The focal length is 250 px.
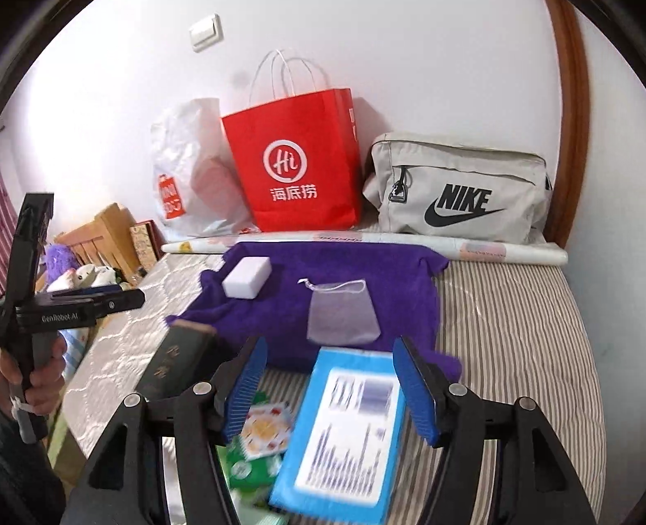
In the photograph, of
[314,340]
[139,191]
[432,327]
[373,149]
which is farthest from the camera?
[139,191]

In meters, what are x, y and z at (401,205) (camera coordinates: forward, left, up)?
(0.405, -0.131, 0.097)

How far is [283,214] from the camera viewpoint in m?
0.513

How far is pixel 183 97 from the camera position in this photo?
488mm

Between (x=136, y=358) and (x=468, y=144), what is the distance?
66.9cm

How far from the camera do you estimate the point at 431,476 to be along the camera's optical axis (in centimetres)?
15.7

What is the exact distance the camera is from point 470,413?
58 millimetres

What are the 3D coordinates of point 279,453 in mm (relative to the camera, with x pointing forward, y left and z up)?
(185, 43, -178)

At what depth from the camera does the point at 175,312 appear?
1.330 feet

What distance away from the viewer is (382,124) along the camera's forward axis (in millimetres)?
456

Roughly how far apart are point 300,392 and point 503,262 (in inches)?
14.94

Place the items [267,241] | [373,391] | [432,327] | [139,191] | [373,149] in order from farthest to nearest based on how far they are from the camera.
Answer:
[139,191]
[267,241]
[373,149]
[432,327]
[373,391]

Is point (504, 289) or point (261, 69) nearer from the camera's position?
point (504, 289)

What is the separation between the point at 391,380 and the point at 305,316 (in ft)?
0.542

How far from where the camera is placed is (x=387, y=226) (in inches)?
17.32

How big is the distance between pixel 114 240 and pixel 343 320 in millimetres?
999

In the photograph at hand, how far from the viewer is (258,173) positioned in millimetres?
467

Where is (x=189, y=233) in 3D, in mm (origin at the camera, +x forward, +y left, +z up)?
(529, 312, 69)

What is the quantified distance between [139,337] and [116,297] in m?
0.287

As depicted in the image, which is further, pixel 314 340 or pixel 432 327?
pixel 314 340

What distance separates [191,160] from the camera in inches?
17.07

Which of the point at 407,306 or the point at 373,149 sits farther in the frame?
the point at 373,149

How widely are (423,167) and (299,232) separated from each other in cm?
24.8
